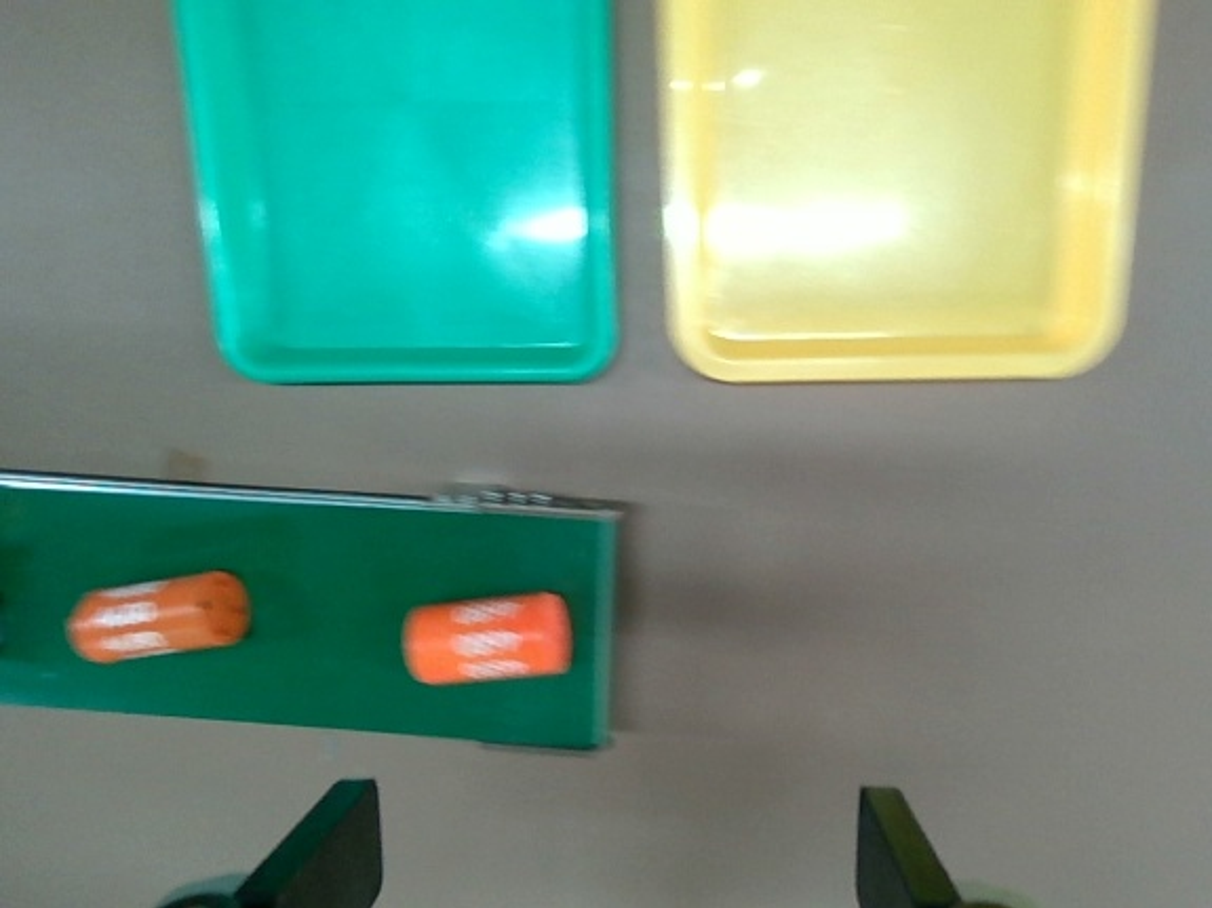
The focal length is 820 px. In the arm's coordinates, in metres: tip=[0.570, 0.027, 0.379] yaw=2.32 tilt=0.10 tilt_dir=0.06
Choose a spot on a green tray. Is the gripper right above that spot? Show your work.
Green tray: pixel (334, 567)
Spot straight below the gripper: (695, 485)
Error right in the picture: about -0.219 m
Error up in the picture: about -0.038 m
Picture right, in the arm's axes = (cos(yaw), sin(yaw)) = (cos(2.32), sin(2.32)) = (-0.681, 0.732)
Picture up, in the arm's axes = (-sin(yaw), cos(yaw)) = (-0.732, -0.681)
Move = error right * picture right + error up * picture up = -0.219 * (-0.681, 0.732) + (-0.038) * (-0.732, -0.681) = (0.177, -0.134) m
Goal = tip + move = (0.570, 0.027) + (0.177, -0.134) = (0.747, -0.107) m
Length of the move = sqrt(0.177^2 + (-0.134)^2) = 0.222 m
Lined up (within 0.02 m)? 0.222 >= 0.02, so no
